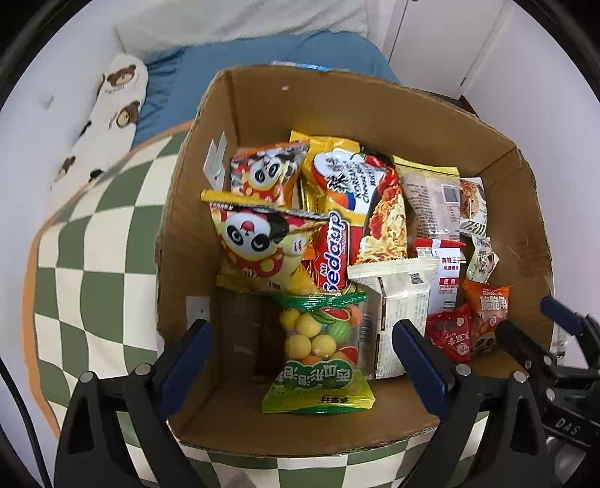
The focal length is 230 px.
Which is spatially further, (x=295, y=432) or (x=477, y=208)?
(x=477, y=208)

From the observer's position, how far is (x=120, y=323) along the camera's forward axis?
0.167m

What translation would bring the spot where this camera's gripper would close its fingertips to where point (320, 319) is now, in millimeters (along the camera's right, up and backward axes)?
(11, -8, -16)

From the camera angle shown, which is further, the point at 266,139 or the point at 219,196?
the point at 266,139

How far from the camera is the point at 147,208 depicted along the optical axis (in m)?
0.195

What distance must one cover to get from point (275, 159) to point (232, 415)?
0.625 feet

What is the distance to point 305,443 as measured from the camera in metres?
0.088

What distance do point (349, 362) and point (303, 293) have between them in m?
0.057

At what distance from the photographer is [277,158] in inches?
7.04

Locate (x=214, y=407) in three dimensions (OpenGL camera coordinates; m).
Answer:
(-0.059, -0.100, -0.118)

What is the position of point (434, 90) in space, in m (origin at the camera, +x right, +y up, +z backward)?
(1.052, 1.323, -1.288)

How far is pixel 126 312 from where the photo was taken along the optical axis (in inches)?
6.69

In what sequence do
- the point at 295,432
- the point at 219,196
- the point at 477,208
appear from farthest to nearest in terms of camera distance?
the point at 477,208, the point at 219,196, the point at 295,432

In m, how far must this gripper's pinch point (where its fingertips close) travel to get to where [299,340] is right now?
0.020

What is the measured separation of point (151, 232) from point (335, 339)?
19.2 cm

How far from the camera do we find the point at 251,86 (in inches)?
5.71

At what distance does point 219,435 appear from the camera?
8.8 cm

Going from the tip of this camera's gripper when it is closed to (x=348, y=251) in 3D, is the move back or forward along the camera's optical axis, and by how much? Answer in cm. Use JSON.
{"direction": "forward", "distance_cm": 4.0}

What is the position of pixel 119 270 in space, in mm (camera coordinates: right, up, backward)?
(-185, -17, -177)

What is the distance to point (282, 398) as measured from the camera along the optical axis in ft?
0.393

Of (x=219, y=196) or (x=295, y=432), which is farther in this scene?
(x=219, y=196)

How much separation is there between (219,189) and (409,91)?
0.588ft

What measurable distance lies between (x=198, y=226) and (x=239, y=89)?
117mm

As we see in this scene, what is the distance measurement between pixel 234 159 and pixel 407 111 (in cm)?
16.5

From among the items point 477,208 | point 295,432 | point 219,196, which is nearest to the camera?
point 295,432

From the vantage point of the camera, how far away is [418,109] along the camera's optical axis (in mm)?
159

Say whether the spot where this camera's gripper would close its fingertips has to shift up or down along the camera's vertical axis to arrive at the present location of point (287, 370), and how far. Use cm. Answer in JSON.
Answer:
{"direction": "down", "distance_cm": 3.4}
